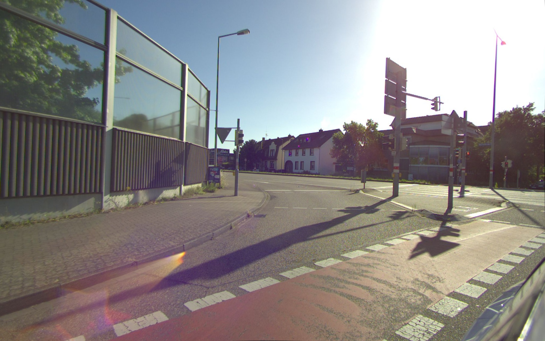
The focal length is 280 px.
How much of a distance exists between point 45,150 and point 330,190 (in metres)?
13.5

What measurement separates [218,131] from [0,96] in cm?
809

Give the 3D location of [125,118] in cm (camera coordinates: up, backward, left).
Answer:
(141, -845, 432)

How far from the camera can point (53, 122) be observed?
6.49 m

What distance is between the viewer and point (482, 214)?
9162 mm

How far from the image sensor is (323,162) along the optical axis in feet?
200

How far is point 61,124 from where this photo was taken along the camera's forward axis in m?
6.65

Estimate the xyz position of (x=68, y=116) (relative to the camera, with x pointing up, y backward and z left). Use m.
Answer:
(1.18, -6.88, 4.90)

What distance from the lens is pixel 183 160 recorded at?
37.4 ft

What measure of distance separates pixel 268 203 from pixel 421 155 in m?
46.1

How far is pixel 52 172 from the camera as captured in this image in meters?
6.55

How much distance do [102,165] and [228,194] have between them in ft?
20.0

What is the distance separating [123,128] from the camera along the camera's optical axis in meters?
8.30

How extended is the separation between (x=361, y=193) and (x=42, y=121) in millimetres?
13643

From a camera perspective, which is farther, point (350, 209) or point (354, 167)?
point (354, 167)

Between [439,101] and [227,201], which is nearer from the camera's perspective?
[227,201]

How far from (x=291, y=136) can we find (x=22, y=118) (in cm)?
7405

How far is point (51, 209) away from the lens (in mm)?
6591

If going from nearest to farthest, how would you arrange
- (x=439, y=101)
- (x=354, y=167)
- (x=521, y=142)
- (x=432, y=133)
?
(x=439, y=101) < (x=521, y=142) < (x=432, y=133) < (x=354, y=167)

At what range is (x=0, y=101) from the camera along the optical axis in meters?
6.00

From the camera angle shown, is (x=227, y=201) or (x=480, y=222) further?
(x=227, y=201)

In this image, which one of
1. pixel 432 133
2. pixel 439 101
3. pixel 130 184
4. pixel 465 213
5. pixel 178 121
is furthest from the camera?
pixel 432 133

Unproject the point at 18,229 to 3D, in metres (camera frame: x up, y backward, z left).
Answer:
(-1.15, -5.46, 4.85)
